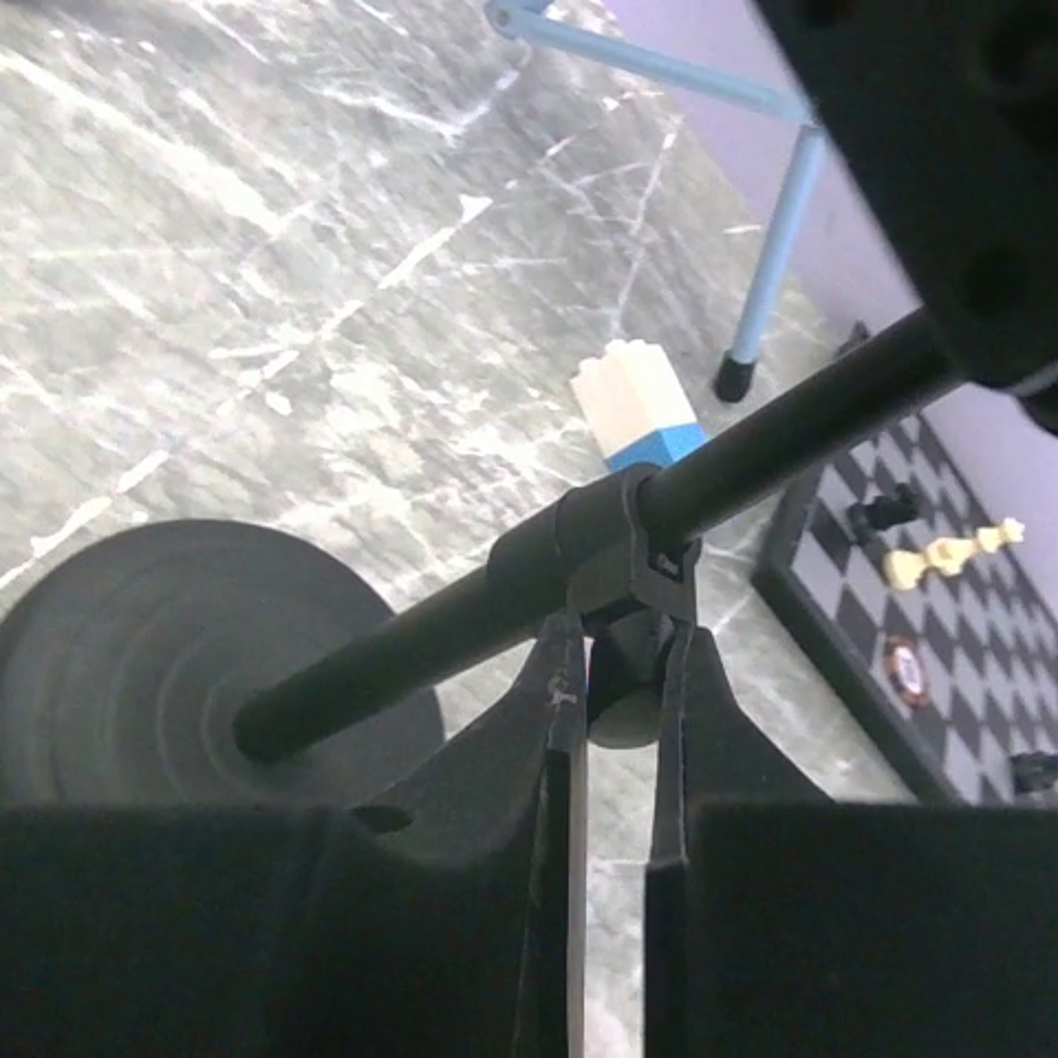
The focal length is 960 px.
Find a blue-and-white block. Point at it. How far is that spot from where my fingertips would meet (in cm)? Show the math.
Where the fingertips would meet: at (634, 645), depth ~ 14.9 cm
Blue-and-white block: at (631, 397), depth ~ 39.9 cm
Forward = object depth - fingertip depth = 39.9 - 14.9 = 25.0 cm
Right of the fingertips ~ -1.1 cm
Down from the fingertips ~ -7.1 cm
Distance = sqrt(forward**2 + right**2 + down**2) = sqrt(25.0**2 + (-1.1)**2 + (-7.1)**2) = 26.0 cm
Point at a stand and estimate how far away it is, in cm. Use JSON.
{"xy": [587, 45], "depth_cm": 41.1}
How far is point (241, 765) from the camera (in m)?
0.220
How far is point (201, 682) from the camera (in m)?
0.220
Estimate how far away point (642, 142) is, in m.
0.579
